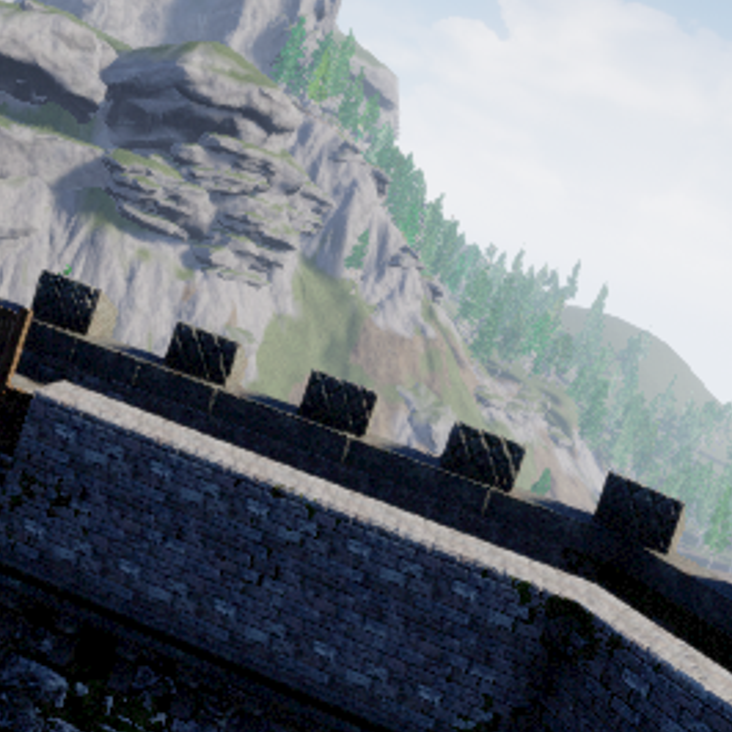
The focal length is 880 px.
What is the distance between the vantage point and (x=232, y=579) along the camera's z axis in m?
12.9

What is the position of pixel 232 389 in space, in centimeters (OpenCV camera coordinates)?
(-264, 35, 1716)

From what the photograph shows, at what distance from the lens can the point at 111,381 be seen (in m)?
17.0

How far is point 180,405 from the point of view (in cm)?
1693

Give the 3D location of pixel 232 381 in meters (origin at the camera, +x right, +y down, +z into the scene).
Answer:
(-2.68, 0.19, 17.39)

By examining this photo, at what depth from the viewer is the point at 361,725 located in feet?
42.6

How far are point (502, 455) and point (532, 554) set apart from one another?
1.81 m

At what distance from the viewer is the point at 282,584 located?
1281 cm

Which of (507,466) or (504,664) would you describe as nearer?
(504,664)

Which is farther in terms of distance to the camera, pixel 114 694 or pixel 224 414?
pixel 224 414

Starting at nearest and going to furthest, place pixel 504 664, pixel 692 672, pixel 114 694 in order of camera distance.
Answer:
1. pixel 692 672
2. pixel 504 664
3. pixel 114 694

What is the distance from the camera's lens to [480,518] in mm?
16636

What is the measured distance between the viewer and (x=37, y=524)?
13.2m

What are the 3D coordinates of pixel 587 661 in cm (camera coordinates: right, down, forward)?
(277, 366, 1205)

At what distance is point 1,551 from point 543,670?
25.9 feet

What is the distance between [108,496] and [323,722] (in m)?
4.35

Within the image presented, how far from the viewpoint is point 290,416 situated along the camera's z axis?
16740mm

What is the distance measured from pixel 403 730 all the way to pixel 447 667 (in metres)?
1.06

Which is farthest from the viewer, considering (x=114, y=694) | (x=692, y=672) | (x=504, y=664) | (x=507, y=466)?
(x=507, y=466)

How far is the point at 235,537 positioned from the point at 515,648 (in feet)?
13.3

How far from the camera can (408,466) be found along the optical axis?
54.5ft

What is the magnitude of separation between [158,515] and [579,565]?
7.80m

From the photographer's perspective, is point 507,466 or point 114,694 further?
point 507,466
